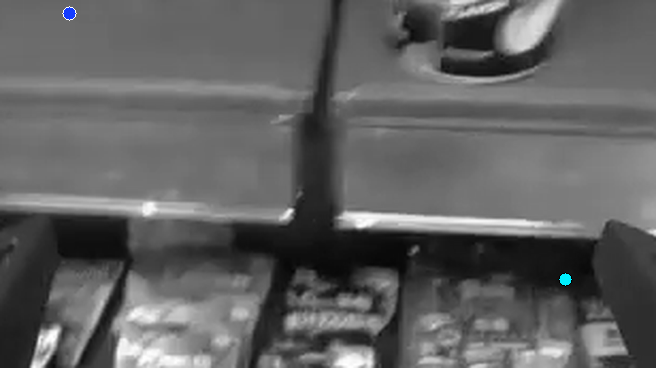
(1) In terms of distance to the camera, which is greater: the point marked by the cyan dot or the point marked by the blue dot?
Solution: The point marked by the cyan dot
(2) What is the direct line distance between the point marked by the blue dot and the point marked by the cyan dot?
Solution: Approximately 51.8 cm
